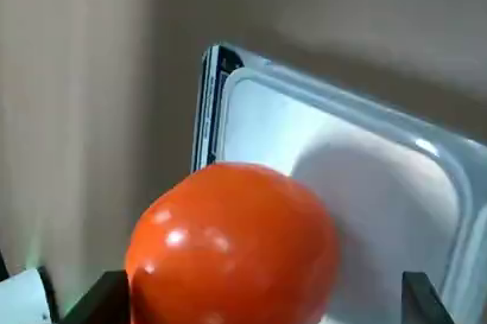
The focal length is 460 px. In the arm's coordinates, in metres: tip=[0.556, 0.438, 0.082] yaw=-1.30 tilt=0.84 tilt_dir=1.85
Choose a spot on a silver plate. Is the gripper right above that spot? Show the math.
Silver plate: pixel (370, 208)
Spot straight below the gripper: (268, 275)
Offset right in the image ≈ 0.005 m
Offset up in the image ≈ 0.014 m
Image right, in the arm's axes = (cos(yaw), sin(yaw)) = (cos(-1.30), sin(-1.30)) = (0.267, -0.964)
Image up, in the arm's axes = (-sin(yaw), cos(yaw)) = (0.964, 0.267)
Move = offset right · image right + offset up · image up = 0.005 · (0.267, -0.964) + 0.014 · (0.964, 0.267) = (0.015, -0.001) m
New position = tip + move = (0.556, 0.438) + (0.015, -0.001) = (0.571, 0.437) m
Distance to move = √(0.015² + (-0.001)²) = 0.015 m
Lined up (within 0.02 m)? 0.015 < 0.02, so yes
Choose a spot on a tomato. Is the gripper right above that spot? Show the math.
Tomato: pixel (234, 278)
Spot straight below the gripper: (268, 275)
Offset right in the image ≈ 0.005 m (measured in the arm's xy plane; from this camera angle, the point appears left of the landing spot)
Offset up in the image ≈ 0.007 m
Image right, in the arm's axes = (cos(yaw), sin(yaw)) = (cos(-1.30), sin(-1.30)) = (0.267, -0.964)
Image up, in the arm's axes = (-sin(yaw), cos(yaw)) = (0.964, 0.267)
Move = offset right · image right + offset up · image up = 0.005 · (0.267, -0.964) + 0.007 · (0.964, 0.267) = (0.008, -0.003) m
New position = tip + move = (0.556, 0.438) + (0.008, -0.003) = (0.564, 0.435) m
Distance to move = √(0.008² + (-0.003)²) = 0.009 m
Lined up (within 0.02 m)? 0.009 < 0.02, so yes
